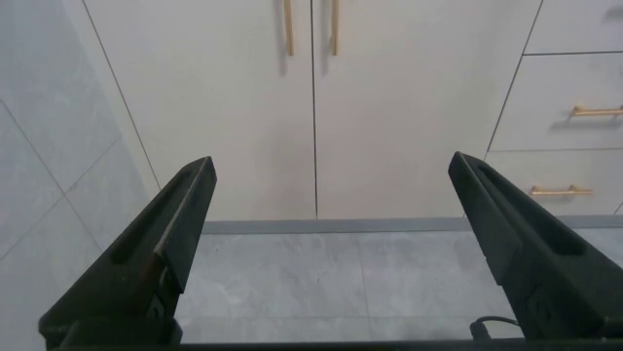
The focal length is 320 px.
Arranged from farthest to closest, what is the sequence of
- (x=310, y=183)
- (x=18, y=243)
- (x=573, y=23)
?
(x=310, y=183) → (x=573, y=23) → (x=18, y=243)

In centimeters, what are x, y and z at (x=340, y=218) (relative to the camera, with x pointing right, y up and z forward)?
(8.2, -11.1, 89.6)

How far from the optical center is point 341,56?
0.61 metres

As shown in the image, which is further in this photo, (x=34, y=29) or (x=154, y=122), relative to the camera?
(x=154, y=122)

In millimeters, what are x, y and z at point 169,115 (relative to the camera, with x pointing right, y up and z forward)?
(-308, 140, 690)

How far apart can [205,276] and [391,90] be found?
27.60 inches

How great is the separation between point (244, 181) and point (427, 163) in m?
0.46

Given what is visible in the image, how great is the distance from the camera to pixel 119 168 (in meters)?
0.71

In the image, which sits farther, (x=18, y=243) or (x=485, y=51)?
(x=485, y=51)

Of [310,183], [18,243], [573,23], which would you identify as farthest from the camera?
[310,183]

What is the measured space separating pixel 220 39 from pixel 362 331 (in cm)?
71.2

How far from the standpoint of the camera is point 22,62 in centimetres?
47.9

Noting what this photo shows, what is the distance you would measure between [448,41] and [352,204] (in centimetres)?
44.6

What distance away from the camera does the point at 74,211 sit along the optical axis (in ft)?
1.90

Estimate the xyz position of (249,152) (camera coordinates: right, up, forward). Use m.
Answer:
(-0.145, 0.064, 0.752)

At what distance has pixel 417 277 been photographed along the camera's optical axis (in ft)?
2.86

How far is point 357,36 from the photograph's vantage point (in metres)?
0.58

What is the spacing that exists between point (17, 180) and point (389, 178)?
72.0 centimetres

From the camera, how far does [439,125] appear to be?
0.70 metres

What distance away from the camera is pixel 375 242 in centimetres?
97.8

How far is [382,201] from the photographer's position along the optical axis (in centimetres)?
85.1

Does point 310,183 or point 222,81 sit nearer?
point 222,81

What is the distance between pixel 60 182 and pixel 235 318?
490 millimetres
